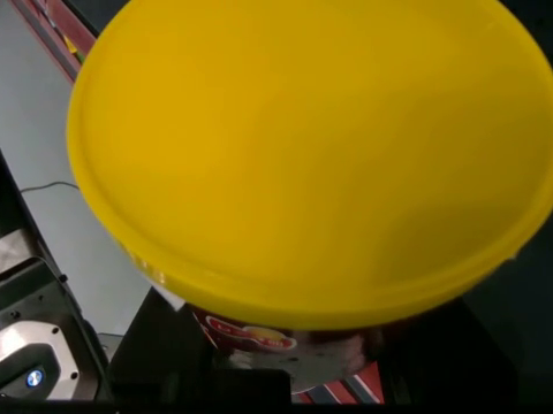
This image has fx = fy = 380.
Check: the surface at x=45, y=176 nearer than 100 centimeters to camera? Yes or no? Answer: No
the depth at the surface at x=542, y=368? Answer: Estimated at 23.1 centimeters.
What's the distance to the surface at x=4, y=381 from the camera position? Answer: Its depth is about 39.0 centimeters.
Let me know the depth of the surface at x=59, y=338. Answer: It's about 41.0 centimeters away.
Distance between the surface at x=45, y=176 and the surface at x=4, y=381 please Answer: Close to 123.8 centimeters.
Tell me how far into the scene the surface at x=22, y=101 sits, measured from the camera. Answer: Roughly 162.2 centimeters.
